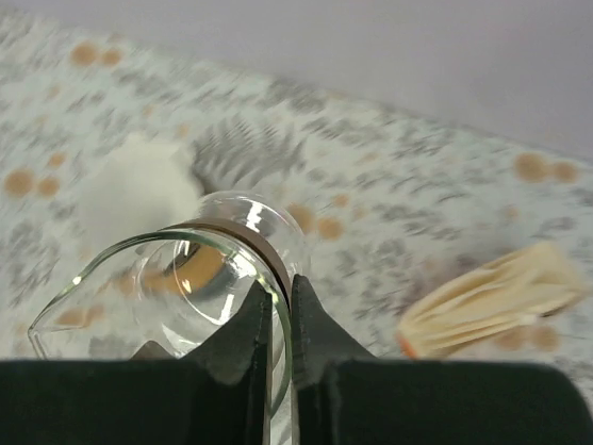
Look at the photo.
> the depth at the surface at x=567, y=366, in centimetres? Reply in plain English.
The z-distance from the camera to the surface at x=567, y=366 is 44.1 cm.
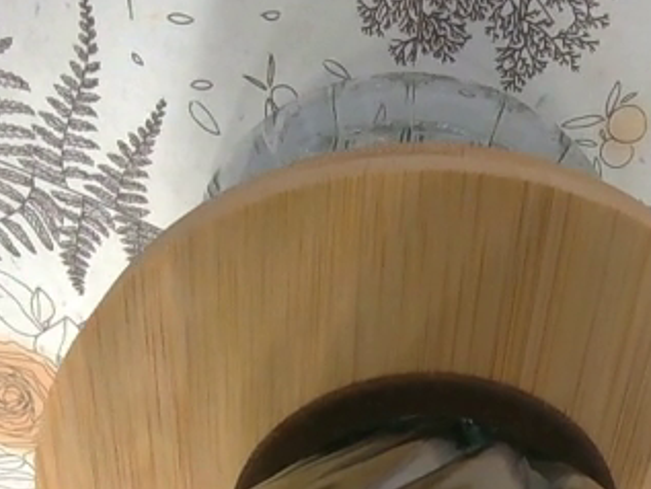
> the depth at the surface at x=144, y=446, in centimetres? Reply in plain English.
The z-distance from the camera to the surface at x=144, y=446 is 11.8 cm.
